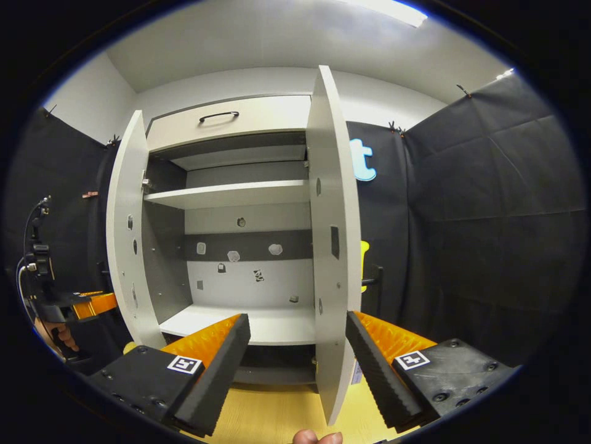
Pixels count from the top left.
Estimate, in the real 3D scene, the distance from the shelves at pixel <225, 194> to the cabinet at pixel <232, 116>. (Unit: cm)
24.7
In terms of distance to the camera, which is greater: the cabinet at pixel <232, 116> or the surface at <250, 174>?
surface at <250, 174>
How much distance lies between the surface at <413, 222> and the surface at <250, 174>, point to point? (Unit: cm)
89.3
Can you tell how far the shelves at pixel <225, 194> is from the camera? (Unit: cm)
51.1
